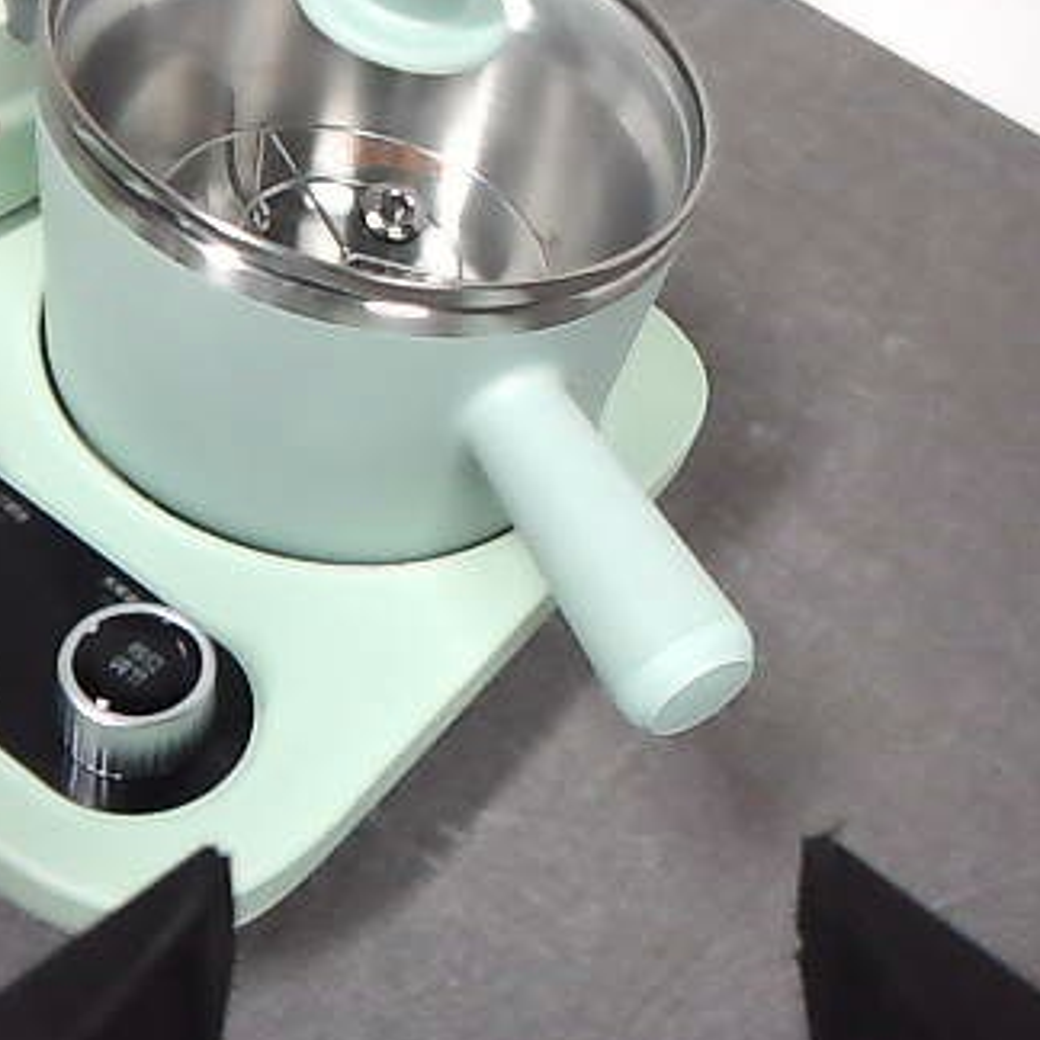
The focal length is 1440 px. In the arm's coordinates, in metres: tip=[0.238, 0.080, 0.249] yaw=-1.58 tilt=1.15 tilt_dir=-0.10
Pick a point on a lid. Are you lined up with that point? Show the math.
Lid: pixel (370, 101)
Going straight down, the gripper lands: below the image
Offset right in the image ≈ -0.021 m
Offset up in the image ≈ 0.259 m
Image right, in the arm's axes = (cos(yaw), sin(yaw)) = (cos(-1.58), sin(-1.58)) = (-0.009, -1.000)
Image up, in the arm's axes = (-sin(yaw), cos(yaw)) = (1.000, -0.009)
Move = offset right · image right + offset up · image up = -0.021 · (-0.009, -1.000) + 0.259 · (1.000, -0.009) = (0.259, 0.019) m
Goal = tip + move = (0.238, 0.080) + (0.259, 0.019) = (0.497, 0.099) m
Distance to move = √(0.259² + 0.019²) = 0.260 m
Lined up (within 0.02 m)? 0.260 ≥ 0.02, so no
